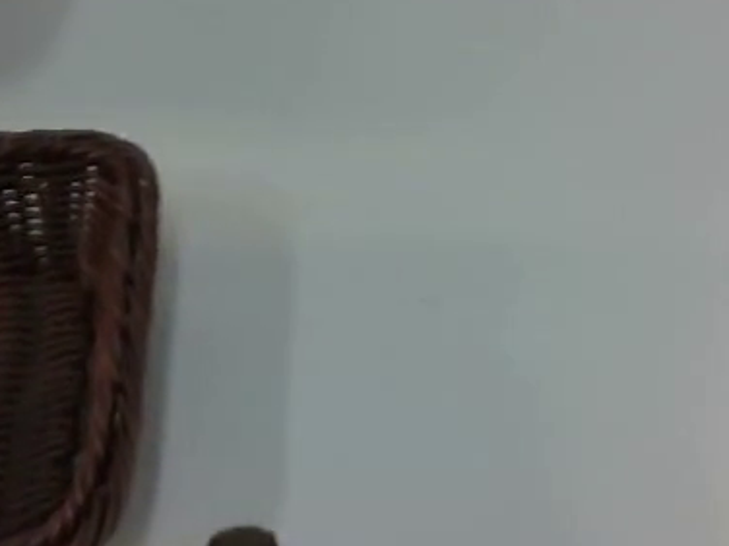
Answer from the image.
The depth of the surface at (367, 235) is 522 mm.
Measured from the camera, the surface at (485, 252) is 514 mm away.
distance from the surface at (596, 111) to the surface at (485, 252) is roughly 107 mm
